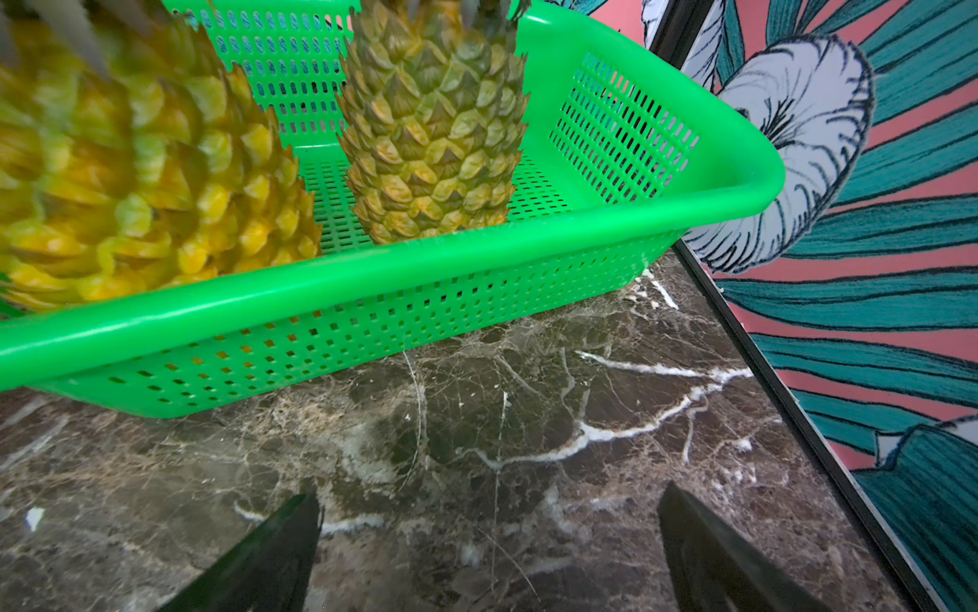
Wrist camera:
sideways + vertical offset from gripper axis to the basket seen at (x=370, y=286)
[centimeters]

It's 3.2 centimeters to the left and 5.2 centimeters up.

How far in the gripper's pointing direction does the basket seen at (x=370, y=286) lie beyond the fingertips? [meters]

Roughly 0.025 meters ahead of the tips.

